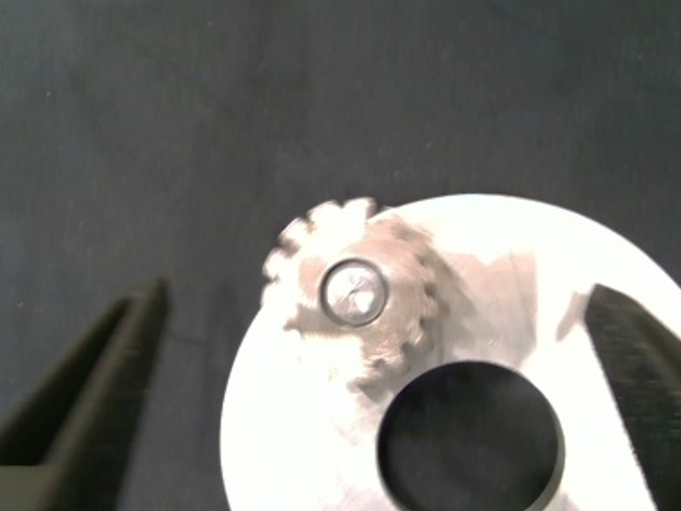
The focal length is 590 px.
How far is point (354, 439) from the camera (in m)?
0.16
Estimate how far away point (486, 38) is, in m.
0.16
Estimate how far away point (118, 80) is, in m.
0.17
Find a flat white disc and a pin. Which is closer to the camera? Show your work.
Flat white disc: at (290, 479), depth: about 16.4 cm
Pin: at (352, 292), depth: about 14.1 cm
Depths: 14.1 < 16.4
Answer: pin
